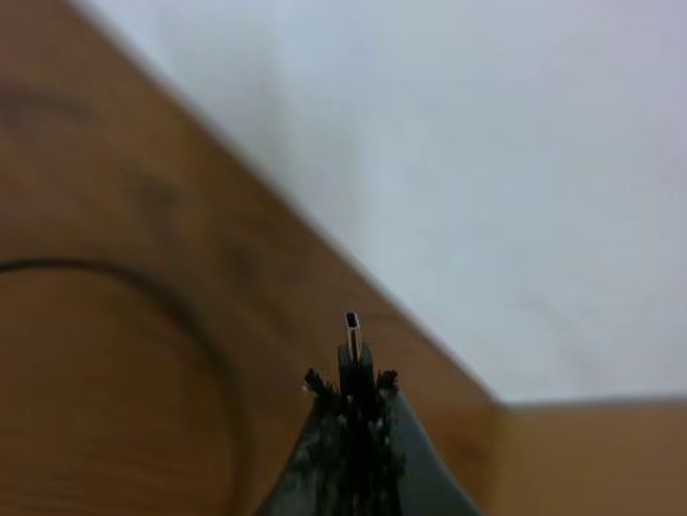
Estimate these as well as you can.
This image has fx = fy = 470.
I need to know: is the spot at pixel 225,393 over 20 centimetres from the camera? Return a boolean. true
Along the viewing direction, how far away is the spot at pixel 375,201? Approximately 37.5 centimetres.
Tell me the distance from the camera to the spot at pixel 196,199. That's 34.6 centimetres.
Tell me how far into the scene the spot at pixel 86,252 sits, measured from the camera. It's 28.2 centimetres away.
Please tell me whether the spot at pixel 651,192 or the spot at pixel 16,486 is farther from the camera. The spot at pixel 651,192, by depth.
